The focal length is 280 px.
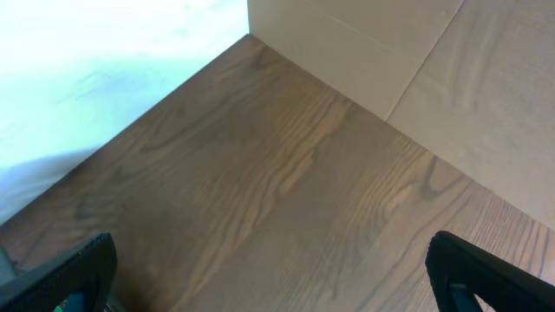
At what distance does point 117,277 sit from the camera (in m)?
0.479

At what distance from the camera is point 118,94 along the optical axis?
1.776 ft

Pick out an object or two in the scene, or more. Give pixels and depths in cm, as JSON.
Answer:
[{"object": "cardboard panel", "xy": [391, 43], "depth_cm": 46.1}]

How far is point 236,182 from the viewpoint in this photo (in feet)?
1.825

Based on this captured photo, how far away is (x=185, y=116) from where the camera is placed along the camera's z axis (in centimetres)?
62.3

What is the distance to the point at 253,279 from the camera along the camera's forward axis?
0.480 m

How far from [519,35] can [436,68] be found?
0.110 meters

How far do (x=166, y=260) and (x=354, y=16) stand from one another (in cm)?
53.2

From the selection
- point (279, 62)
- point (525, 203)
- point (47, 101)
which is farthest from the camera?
point (279, 62)

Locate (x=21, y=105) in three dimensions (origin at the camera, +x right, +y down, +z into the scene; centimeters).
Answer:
(-38.2, -7.5, 41.9)

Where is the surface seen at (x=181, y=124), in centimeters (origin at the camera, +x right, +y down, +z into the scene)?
(-20.4, -6.7, 61.4)

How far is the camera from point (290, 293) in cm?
47.1

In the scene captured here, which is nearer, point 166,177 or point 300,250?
point 300,250

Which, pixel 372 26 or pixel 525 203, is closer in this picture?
pixel 372 26

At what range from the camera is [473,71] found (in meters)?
0.402

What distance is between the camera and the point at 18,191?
19.92 inches

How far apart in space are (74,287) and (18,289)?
16 millimetres

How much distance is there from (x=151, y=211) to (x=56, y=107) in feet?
0.777
